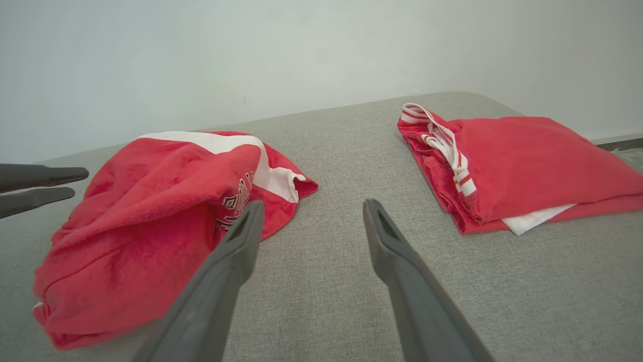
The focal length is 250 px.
Prompt: At what distance from the camera does the surface at x=311, y=269 appear, in mm?
Response: 193 millimetres.

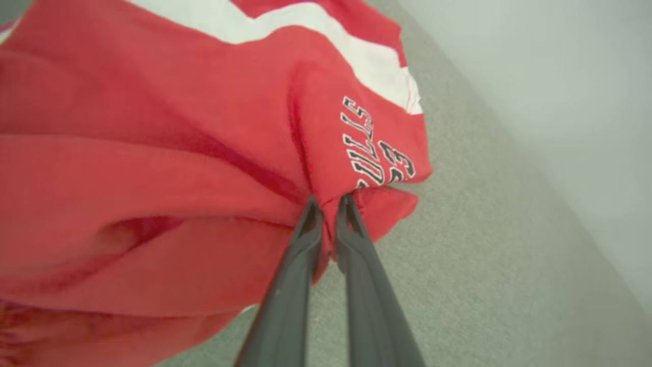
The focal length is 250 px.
Prompt: At what distance from the camera does the surface at x=228, y=49 appear, in mm?
Response: 152 millimetres.

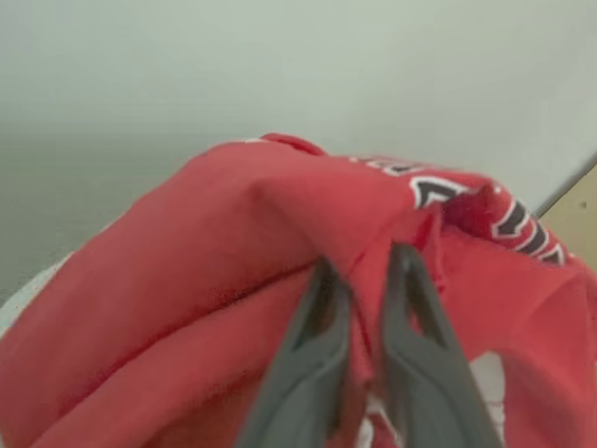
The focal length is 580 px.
Prompt: At what distance from the camera does the surface at x=59, y=75 appear, in mm?
Response: 523 millimetres.

